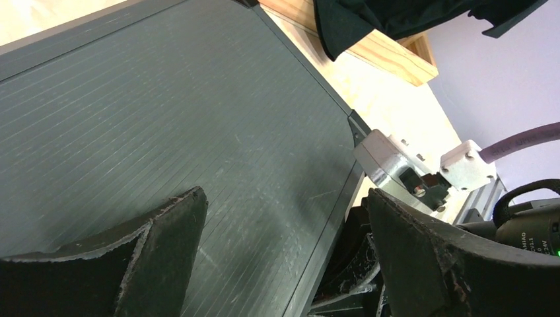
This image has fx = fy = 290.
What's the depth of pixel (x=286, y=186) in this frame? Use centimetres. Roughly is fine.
Its depth is about 19 centimetres.

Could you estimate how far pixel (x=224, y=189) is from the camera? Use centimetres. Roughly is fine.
About 16 centimetres from the camera.

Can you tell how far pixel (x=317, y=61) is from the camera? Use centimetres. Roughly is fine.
Roughly 41 centimetres.

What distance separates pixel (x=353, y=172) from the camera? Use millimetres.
About 237 millimetres.

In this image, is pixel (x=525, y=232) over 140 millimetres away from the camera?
yes

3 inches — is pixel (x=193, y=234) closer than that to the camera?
no

